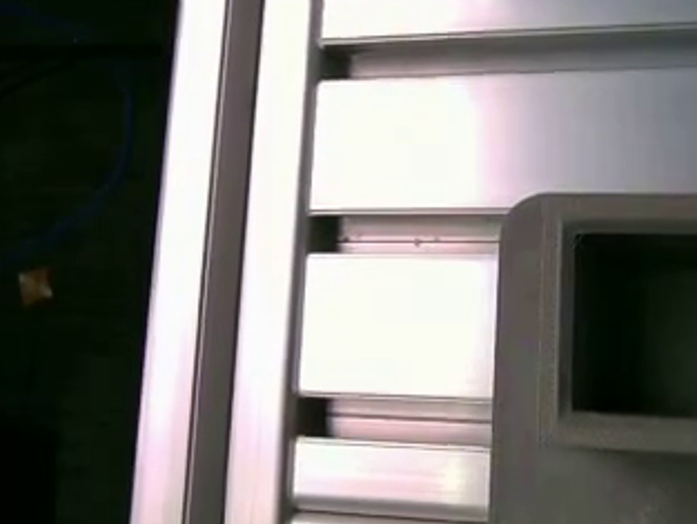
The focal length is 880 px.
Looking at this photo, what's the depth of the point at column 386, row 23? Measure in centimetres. 17.9
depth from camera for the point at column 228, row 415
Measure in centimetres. 19.3
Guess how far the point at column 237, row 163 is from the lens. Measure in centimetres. 19.5
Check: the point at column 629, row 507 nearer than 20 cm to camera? Yes
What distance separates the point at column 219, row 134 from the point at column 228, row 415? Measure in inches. 2.3
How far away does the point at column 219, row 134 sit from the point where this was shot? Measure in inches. 7.6
